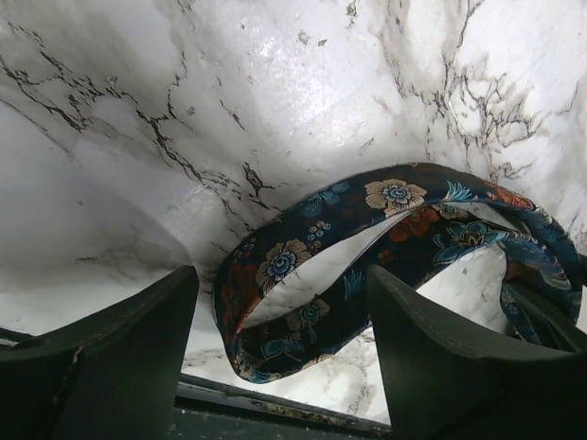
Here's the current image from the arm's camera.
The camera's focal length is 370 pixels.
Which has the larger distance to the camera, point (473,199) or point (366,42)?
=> point (473,199)
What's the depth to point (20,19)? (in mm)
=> 93 millimetres
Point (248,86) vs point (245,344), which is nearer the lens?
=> point (248,86)
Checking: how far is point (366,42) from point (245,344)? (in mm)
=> 142 millimetres
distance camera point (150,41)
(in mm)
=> 107 millimetres
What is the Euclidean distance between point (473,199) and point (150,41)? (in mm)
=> 137 millimetres
